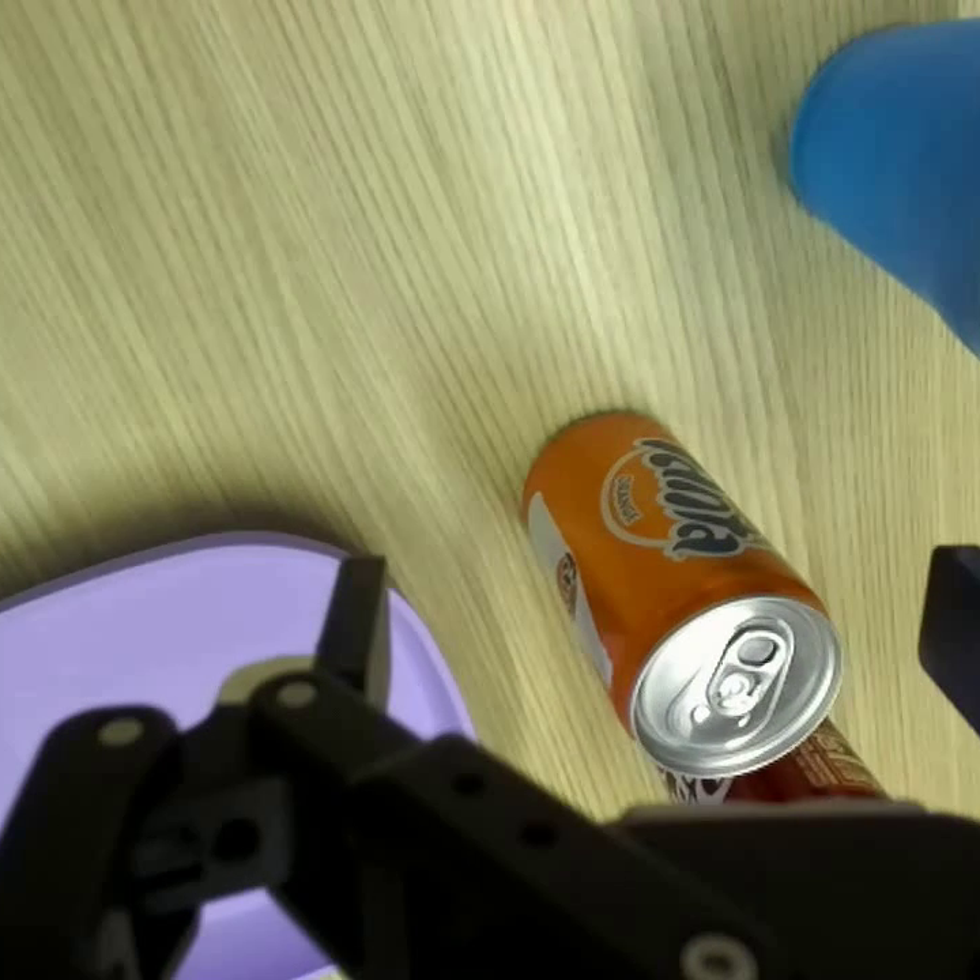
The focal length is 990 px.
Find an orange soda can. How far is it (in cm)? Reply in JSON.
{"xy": [707, 634], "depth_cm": 23.0}
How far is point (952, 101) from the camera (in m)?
0.207
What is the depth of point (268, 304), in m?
0.277
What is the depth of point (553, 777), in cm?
38.3
